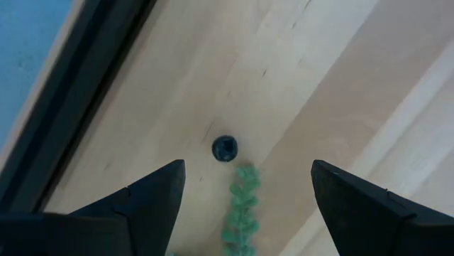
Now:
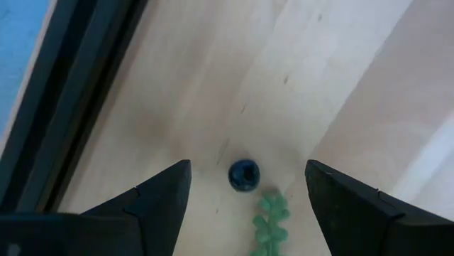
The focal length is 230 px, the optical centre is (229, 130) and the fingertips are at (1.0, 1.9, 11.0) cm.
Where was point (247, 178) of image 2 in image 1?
[227, 149]
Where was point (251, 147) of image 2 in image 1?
[232, 125]
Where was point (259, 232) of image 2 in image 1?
[234, 198]
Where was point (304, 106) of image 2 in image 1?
[279, 94]
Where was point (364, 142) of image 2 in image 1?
[327, 127]
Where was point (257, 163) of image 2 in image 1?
[236, 138]
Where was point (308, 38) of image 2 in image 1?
[284, 41]
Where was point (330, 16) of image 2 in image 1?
[303, 24]
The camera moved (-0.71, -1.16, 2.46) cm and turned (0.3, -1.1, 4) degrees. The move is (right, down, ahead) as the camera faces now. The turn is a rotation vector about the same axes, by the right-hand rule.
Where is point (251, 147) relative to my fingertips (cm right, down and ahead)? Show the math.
In image 1: (232, 125)
Lens distortion: small
With the camera's turn undone = (232, 125) rotated by (-0.3, 1.1, -4) degrees = (236, 126)
Disparity in y = 126 - 147 = -21 px
Pixels from centre = 126 - 130 = -4 px
Depth = (focal length * move down - pixels from centre * move ahead) / disparity = (230 * (-1.16) - (-4) * 2.46) / (-21) = (-266.8 - (-9.84)) / (-21) = -256.96 / (-21) = 12.2 cm
Right of the camera = (x - centre x) * depth / focal length = (251 - 229) * 12.2 / 230 = 1.2 cm
Down from the camera = (y - centre y) * depth / focal length = (147 - 130) * 12.2 / 230 = 0.9 cm
From the fingertips = (right, down, depth) - fingertips = (1.2, 0.9, 12.2) - (1.0, 1.9, 11.0) = (0.2, -1.0, 1.2) cm
Would the fingertips close on that exact spot? no
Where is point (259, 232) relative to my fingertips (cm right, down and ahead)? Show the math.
In image 1: (234, 198)
Lens distortion: small
With the camera's turn undone = (234, 198) rotated by (-0.3, 1.1, -4) degrees = (243, 199)
Disparity in y = 199 - 232 = -33 px
Pixels from centre = 199 - 130 = 69 px
Depth = (focal length * move down - pixels from centre * move ahead) / disparity = (230 * (-1.16) - 69 * 2.46) / (-33) = (-266.8 - 169.74) / (-33) = -436.54 / (-33) = 13.2 cm
Right of the camera = (x - centre x) * depth / focal length = (259 - 229) * 13.2 / 230 = 1.7 cm
Down from the camera = (y - centre y) * depth / focal length = (232 - 130) * 13.2 / 230 = 5.9 cm
From the fingertips = (right, down, depth) - fingertips = (1.7, 5.9, 13.2) - (1.0, 1.9, 11.0) = (0.7, 4.0, 2.2) cm
Would the fingertips close on that exact spot? no
